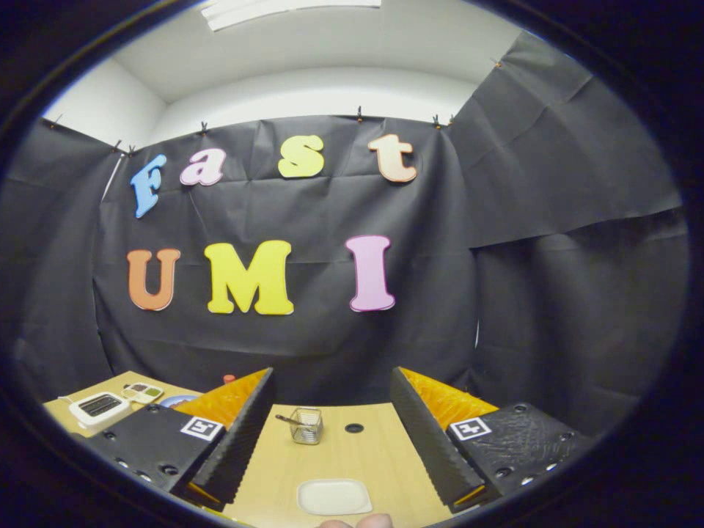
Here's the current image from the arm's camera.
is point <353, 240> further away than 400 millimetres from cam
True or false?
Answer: True
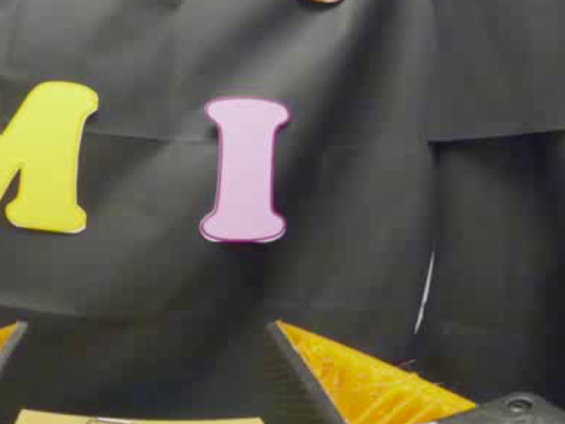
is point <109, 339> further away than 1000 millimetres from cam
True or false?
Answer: False
